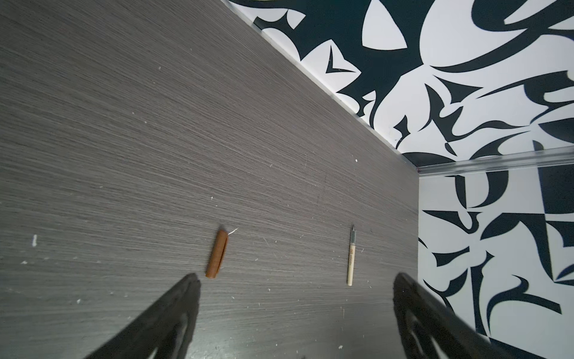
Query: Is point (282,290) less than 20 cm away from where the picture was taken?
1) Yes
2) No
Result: 2) No
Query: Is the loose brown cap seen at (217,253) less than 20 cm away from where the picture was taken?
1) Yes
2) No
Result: 2) No
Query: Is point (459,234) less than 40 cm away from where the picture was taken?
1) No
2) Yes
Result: 1) No
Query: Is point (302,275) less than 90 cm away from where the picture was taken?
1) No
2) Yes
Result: 2) Yes
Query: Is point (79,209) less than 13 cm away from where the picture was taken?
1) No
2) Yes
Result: 1) No
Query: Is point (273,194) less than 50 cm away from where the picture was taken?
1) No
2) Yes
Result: 2) Yes
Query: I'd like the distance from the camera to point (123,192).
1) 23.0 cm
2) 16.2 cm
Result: 1) 23.0 cm
